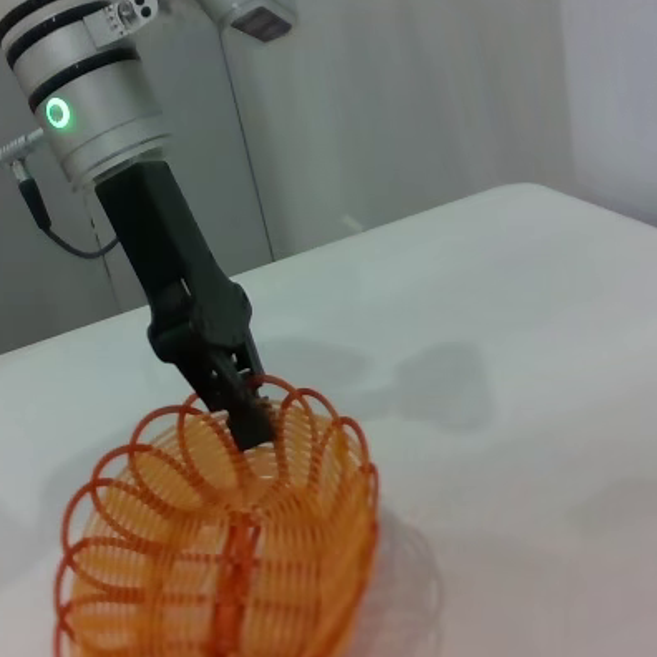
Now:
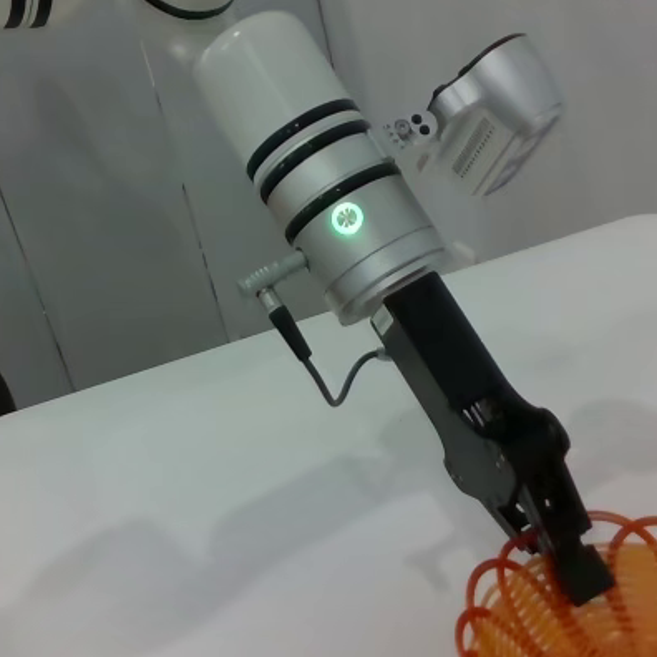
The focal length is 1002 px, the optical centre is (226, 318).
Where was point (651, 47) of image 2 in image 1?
[517, 19]
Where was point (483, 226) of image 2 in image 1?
[368, 199]
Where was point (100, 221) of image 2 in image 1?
out of view
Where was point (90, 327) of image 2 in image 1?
out of view
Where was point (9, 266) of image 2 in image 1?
out of view
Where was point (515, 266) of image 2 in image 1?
[389, 234]
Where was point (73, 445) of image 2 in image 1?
out of view
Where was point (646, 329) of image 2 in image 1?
[509, 291]
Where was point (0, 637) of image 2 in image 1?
out of view
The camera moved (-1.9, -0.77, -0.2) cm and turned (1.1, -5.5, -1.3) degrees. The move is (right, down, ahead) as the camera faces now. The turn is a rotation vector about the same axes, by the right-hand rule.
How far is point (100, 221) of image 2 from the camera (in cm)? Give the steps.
Same point in image 1: out of view, so can't triangulate
Estimated depth ≈ 211.9 cm
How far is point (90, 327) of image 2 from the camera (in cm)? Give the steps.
Same point in image 1: out of view, so can't triangulate
Estimated depth ≈ 221.8 cm
